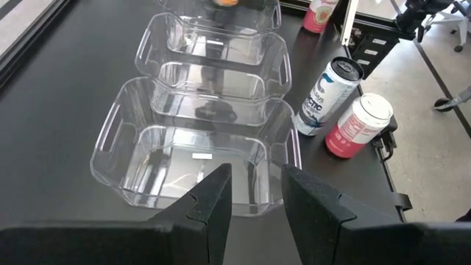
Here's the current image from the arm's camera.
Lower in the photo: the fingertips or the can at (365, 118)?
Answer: the fingertips
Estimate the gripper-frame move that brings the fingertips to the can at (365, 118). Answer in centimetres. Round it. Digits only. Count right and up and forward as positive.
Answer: (19, -5, 26)
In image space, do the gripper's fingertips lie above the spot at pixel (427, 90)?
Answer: no
